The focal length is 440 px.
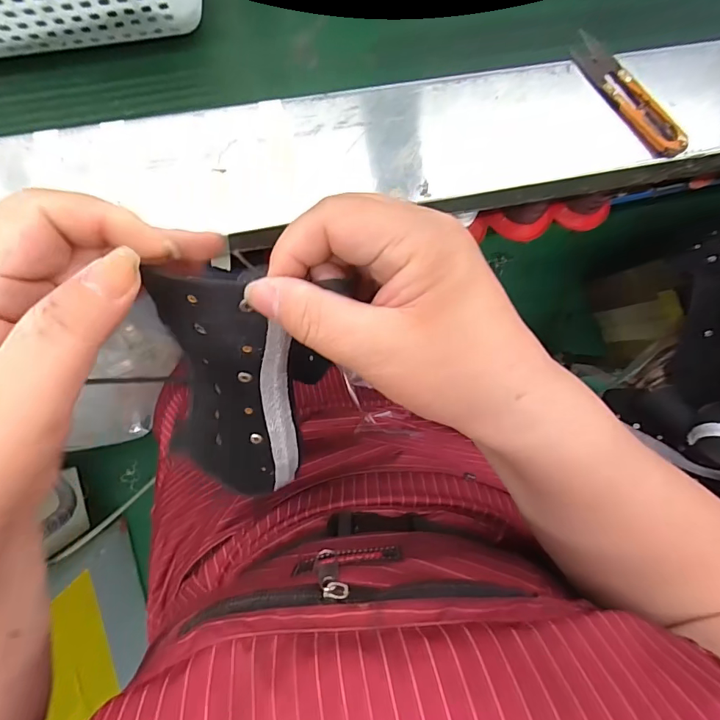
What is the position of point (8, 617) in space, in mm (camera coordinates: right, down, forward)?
(-137, 101, 174)

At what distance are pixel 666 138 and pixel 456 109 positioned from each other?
0.542 feet

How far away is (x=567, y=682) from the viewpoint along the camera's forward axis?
14.4cm

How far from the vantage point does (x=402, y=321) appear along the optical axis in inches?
6.05

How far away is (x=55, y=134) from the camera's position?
293mm

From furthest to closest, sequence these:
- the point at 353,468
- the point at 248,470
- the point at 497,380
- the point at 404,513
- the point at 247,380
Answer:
1. the point at 353,468
2. the point at 404,513
3. the point at 248,470
4. the point at 247,380
5. the point at 497,380

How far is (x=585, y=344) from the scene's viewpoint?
1109mm

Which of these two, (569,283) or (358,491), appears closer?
(358,491)

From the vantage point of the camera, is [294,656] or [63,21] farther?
[63,21]

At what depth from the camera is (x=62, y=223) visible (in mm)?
143

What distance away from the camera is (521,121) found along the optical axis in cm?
33.0

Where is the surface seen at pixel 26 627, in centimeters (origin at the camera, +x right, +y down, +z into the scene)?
(-14.0, 11.2, 18.6)

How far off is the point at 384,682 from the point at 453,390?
0.10 m

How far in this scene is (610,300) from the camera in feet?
3.45

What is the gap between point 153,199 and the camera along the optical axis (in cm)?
30.2

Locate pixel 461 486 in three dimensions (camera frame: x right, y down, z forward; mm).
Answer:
(69, 87, 306)

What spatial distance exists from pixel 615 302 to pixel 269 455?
1.04 meters

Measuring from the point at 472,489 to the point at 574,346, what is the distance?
3.138ft

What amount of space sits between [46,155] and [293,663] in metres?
0.33

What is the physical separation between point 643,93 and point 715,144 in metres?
0.07

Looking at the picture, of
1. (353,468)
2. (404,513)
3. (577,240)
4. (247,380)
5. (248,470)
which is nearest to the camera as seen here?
(247,380)

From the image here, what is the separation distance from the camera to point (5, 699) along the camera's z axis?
0.18 meters
